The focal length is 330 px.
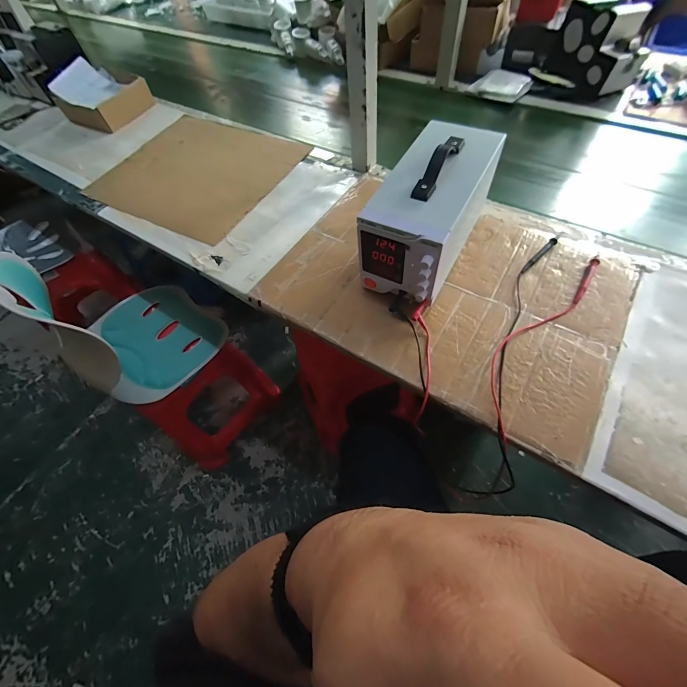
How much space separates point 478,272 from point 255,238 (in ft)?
1.420

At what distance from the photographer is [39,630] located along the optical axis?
963 millimetres

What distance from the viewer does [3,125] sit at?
3.337 ft

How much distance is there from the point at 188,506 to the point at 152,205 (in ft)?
3.108

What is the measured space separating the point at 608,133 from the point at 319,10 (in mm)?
940

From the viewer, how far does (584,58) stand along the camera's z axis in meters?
0.811

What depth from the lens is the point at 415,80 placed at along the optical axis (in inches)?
37.51

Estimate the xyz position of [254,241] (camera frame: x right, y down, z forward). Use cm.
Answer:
(-17.9, -20.5, 66.1)

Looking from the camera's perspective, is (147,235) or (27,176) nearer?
(147,235)

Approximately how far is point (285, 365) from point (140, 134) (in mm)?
873

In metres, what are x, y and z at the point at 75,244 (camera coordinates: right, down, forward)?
(-0.891, -0.328, 1.095)

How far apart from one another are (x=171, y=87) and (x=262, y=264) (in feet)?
3.625

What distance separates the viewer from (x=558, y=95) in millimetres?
871

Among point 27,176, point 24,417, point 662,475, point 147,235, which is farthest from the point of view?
point 24,417

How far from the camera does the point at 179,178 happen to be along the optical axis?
779mm

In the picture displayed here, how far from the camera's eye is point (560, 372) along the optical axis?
1.540 ft

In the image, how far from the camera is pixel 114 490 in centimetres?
115.5

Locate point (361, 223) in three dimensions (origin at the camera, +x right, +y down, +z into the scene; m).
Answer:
(0.025, -0.164, 0.451)

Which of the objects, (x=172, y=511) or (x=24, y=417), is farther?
(x=24, y=417)

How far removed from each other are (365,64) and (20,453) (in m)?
1.639

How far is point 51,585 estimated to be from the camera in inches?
40.03

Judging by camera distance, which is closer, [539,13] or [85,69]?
[539,13]

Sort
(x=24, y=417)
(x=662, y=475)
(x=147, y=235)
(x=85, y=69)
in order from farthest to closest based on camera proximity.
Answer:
(x=24, y=417), (x=85, y=69), (x=147, y=235), (x=662, y=475)
